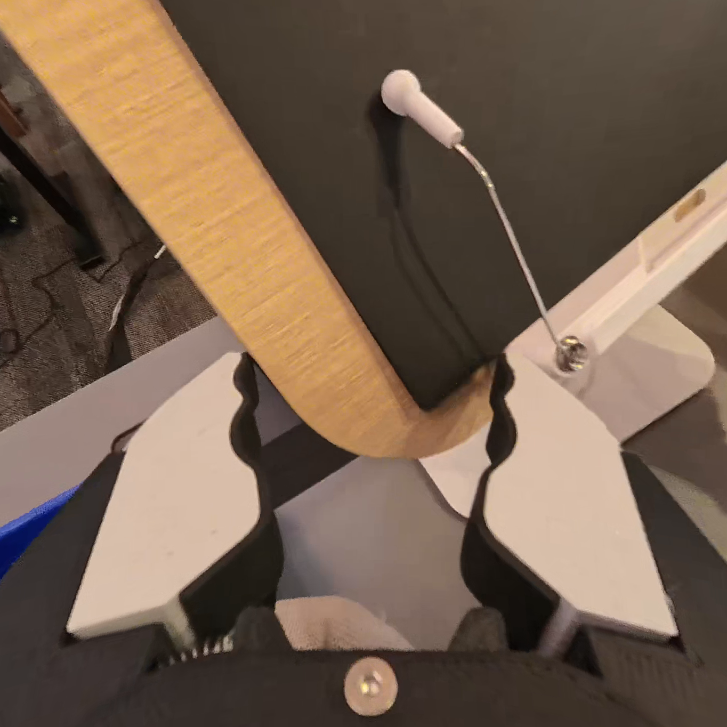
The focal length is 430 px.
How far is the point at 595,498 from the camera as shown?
75 mm

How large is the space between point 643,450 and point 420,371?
0.241 m

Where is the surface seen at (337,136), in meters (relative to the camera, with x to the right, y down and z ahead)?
(-0.007, -0.059, 0.116)

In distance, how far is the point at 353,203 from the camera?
11.9cm

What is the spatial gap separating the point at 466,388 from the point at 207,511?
8.8 centimetres

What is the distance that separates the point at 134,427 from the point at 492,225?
32.4 cm

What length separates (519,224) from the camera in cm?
13.6

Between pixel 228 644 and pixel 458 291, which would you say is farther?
pixel 458 291

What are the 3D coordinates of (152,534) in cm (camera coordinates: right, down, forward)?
(-3.5, 2.8, 7.0)

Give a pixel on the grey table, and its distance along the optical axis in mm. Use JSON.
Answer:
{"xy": [0, 458], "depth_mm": 349}

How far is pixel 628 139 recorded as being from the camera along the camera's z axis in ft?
0.487

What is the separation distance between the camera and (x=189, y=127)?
0.348 feet

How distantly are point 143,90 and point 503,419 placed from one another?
0.363ft

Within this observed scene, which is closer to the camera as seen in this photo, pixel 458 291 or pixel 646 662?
pixel 646 662

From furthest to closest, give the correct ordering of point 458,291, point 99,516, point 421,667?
point 458,291 → point 99,516 → point 421,667

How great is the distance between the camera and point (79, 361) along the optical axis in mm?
1326

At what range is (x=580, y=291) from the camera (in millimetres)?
143

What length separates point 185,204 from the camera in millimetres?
108
